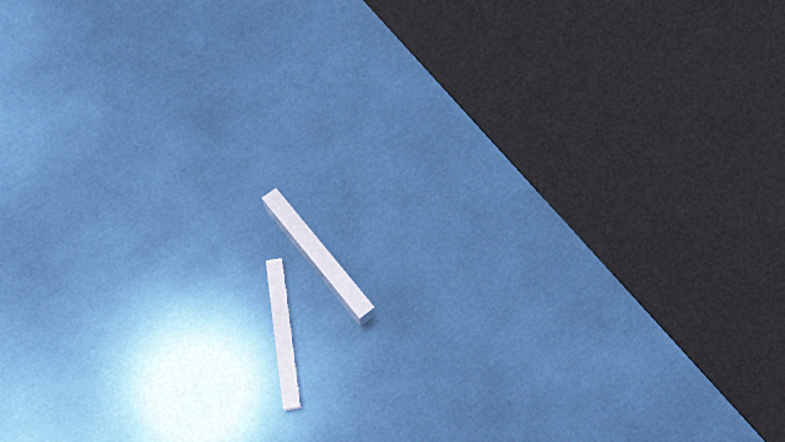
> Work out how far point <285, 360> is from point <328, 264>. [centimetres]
6 centimetres
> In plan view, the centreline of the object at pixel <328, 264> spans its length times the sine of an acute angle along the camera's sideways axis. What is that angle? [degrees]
41 degrees
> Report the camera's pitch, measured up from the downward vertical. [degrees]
23 degrees
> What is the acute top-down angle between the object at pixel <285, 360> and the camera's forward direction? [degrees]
12 degrees
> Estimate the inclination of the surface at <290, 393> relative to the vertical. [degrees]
90 degrees
